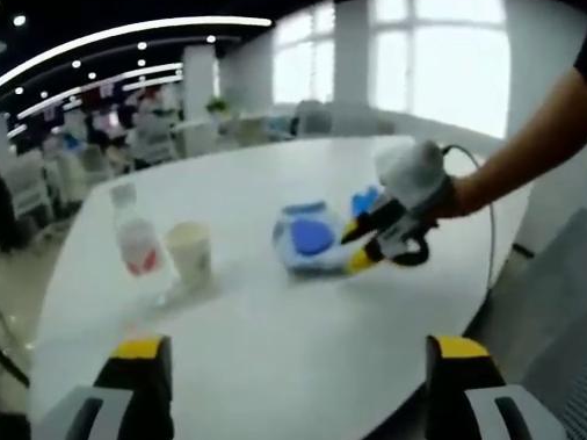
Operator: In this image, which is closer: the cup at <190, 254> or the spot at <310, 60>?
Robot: cup at <190, 254>
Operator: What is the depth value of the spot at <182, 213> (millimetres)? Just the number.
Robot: 558
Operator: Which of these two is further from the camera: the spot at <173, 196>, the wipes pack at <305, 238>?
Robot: spot at <173, 196>
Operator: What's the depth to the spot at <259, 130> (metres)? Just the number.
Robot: 3.079
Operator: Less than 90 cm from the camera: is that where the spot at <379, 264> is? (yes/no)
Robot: Yes.
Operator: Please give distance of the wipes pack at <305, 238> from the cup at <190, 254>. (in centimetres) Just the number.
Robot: 20.3
